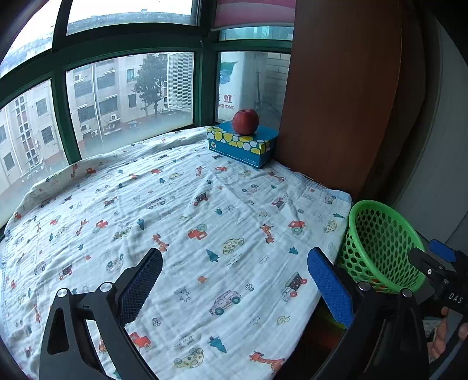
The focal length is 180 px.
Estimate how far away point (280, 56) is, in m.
0.90
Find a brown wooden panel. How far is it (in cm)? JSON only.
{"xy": [336, 102], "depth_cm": 35.5}
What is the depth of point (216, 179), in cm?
49.4
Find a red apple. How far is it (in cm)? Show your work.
Pixel: (246, 121)
Edge pixels: (231, 122), (259, 122)
Size in the image = 259 - 231 = 28 px
Actual size ~ 8.6 cm
Distance = focal length * actual size / size in the image = 180 * 8.6 / 28 = 55.3 cm
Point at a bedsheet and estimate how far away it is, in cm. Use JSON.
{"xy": [175, 219], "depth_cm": 37.7}
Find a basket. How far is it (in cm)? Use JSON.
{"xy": [380, 243], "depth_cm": 39.2}
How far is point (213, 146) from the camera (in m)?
0.62
